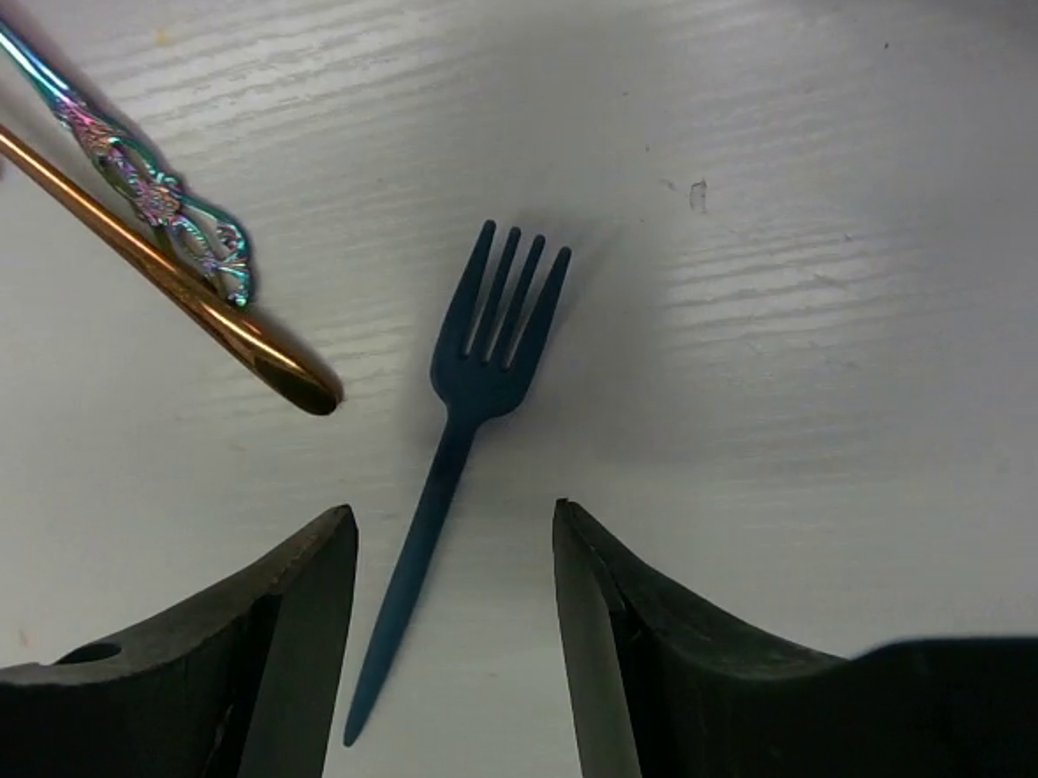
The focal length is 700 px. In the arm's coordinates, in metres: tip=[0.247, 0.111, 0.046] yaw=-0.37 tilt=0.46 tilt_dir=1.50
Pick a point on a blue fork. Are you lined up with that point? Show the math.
Blue fork: at (481, 377)
Where the gripper would land: (472, 462)
Offset right in the image: about 0.003 m
Offset up in the image: about 0.024 m
Image right, in the arm's axes = (cos(yaw), sin(yaw)) = (cos(-0.37), sin(-0.37)) = (0.932, -0.362)
Image up, in the arm's axes = (-sin(yaw), cos(yaw)) = (0.362, 0.932)
Move = offset right * image right + offset up * image up = 0.003 * (0.932, -0.362) + 0.024 * (0.362, 0.932) = (0.011, 0.021) m
Goal = tip + move = (0.247, 0.111) + (0.011, 0.021) = (0.258, 0.132) m
Length of the move = sqrt(0.011^2 + 0.021^2) = 0.024 m
Lined up (within 0.02 m)? 0.024 >= 0.02, so no
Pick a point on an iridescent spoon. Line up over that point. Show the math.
Iridescent spoon: at (215, 247)
Where the gripper would land: (472, 462)
Offset right in the image: about -0.057 m
Offset up in the image: about 0.052 m
Image right, in the arm's axes = (cos(yaw), sin(yaw)) = (cos(-0.37), sin(-0.37)) = (0.932, -0.362)
Image up, in the arm's axes = (-sin(yaw), cos(yaw)) = (0.362, 0.932)
Move = offset right * image right + offset up * image up = -0.057 * (0.932, -0.362) + 0.052 * (0.362, 0.932) = (-0.034, 0.069) m
Goal = tip + move = (0.247, 0.111) + (-0.034, 0.069) = (0.213, 0.180) m
Length of the move = sqrt((-0.034)^2 + 0.069^2) = 0.077 m
Lined up before the move (within 0.02 m)? 0.077 >= 0.02, so no
